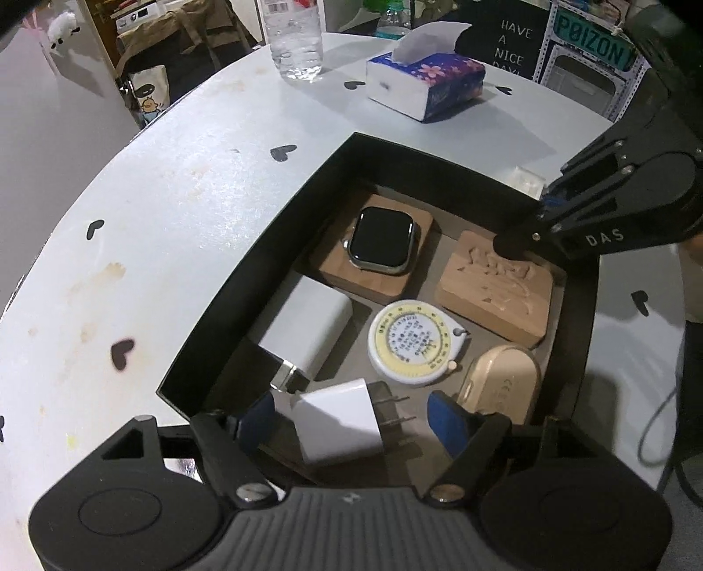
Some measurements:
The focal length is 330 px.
**Would pulling the white plug toward the carved block near (496, 294) mean dragging it to the right in the image?
[1] yes
[2] no**
[1]

**Sorting the image centre and the carved block near (496, 294) by x ascending, which comes first, the centre or the object?
[1] the object
[2] the centre**
[2]

